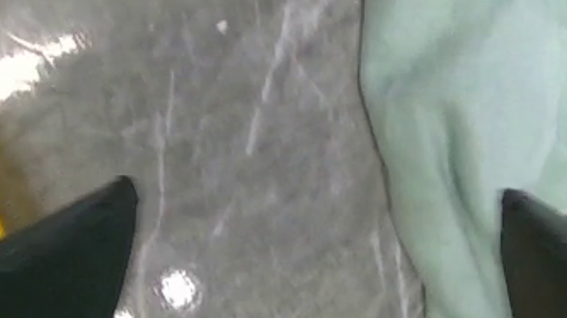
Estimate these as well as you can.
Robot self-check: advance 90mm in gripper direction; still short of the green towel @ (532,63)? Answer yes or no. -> yes
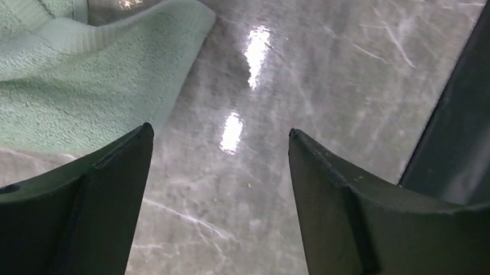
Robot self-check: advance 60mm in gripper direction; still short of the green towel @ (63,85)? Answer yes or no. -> no
